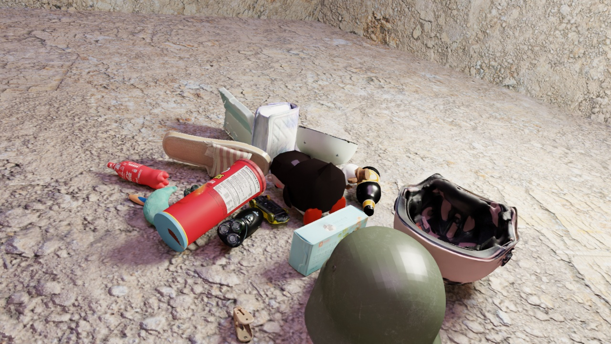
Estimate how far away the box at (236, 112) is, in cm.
119.9
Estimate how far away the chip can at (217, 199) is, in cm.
83.8
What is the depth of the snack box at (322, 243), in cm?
84.3
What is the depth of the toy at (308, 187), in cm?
98.1
